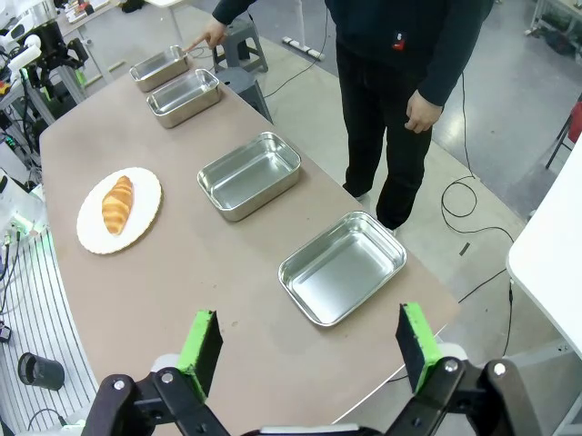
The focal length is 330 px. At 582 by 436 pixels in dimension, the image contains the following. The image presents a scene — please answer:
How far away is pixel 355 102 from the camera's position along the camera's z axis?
1075mm

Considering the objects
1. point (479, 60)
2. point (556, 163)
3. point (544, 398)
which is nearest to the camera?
point (544, 398)

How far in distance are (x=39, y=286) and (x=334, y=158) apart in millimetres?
1594

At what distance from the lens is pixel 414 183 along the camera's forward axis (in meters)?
1.203

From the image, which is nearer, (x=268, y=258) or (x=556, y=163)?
(x=268, y=258)

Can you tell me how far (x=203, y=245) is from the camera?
60.1cm

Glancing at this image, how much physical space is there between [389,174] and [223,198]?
79.8 cm

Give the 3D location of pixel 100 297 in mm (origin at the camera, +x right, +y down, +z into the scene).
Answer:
(-378, 144, 564)

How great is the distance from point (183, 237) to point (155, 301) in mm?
135

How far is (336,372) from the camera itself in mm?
463

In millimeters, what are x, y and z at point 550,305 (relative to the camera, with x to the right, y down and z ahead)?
(481, 151, 462)

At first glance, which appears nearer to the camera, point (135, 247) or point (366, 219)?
point (366, 219)

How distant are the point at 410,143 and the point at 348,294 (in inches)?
26.97

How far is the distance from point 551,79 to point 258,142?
3092 mm

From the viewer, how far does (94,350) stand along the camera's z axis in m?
0.509

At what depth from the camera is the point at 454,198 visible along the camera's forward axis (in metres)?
1.620

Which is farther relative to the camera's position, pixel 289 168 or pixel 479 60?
pixel 479 60

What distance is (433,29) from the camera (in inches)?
24.47

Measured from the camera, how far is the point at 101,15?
13.401 feet

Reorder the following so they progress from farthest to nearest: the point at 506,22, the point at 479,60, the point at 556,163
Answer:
the point at 506,22 > the point at 479,60 > the point at 556,163

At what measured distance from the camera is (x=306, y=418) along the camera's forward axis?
16.95 inches

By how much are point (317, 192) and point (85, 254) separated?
51.9 centimetres

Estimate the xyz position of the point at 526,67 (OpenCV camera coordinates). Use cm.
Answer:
(214.0, -143.4, 220.5)
